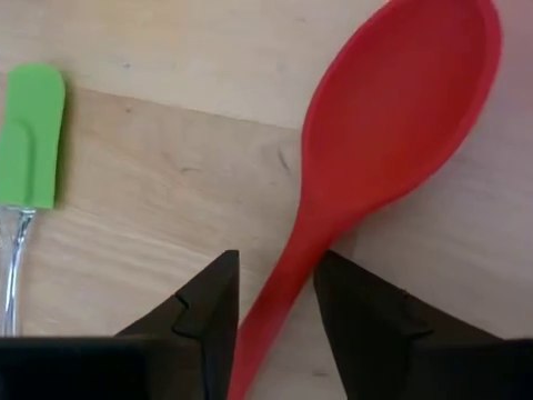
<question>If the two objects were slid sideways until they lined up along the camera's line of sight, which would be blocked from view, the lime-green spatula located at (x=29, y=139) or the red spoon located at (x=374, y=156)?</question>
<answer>the lime-green spatula</answer>
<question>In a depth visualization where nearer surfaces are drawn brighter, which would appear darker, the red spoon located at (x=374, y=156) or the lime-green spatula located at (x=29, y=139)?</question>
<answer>the lime-green spatula</answer>
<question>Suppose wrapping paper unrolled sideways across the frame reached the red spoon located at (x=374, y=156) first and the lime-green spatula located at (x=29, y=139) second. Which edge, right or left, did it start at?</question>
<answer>right</answer>
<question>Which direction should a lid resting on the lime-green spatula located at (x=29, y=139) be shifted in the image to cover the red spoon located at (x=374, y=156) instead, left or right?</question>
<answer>right</answer>
